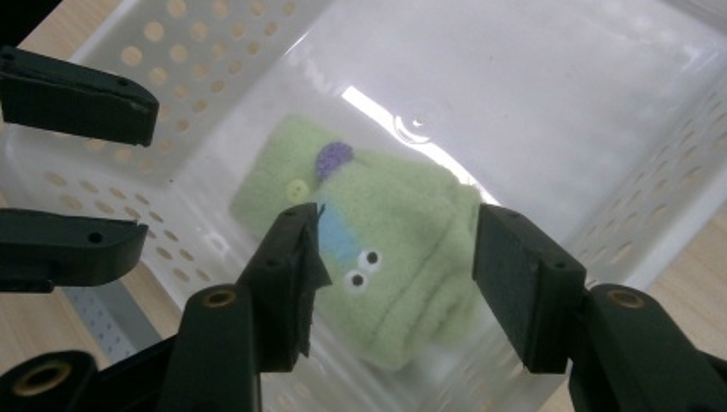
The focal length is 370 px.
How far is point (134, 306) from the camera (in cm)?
13.9
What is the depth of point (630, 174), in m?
0.17
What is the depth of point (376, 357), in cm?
14.4
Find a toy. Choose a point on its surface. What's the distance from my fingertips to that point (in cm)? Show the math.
Where the fingertips would meet: pixel (392, 234), depth ≈ 11.2 cm
Toy: pixel (386, 248), depth ≈ 15.3 cm
Ahead = object depth - fingertip depth = 15.3 - 11.2 = 4.1 cm
Right of the fingertips ≈ 0.1 cm
Down from the fingertips ≈ 0.9 cm
Distance = √(ahead² + right² + down²) = √(4.1² + 0.1² + 0.9²) = 4.2 cm
